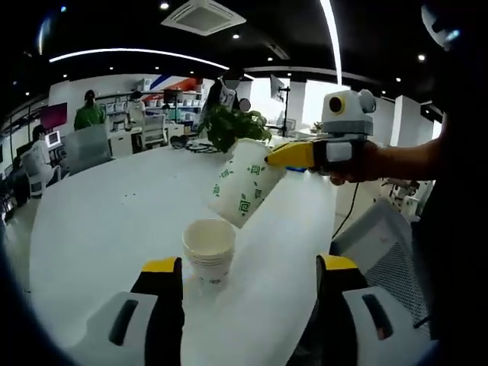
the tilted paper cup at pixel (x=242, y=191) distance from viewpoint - 15.9 centimeters
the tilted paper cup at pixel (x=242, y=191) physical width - 5.7 centimeters
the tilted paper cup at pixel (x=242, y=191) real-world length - 8.5 centimeters
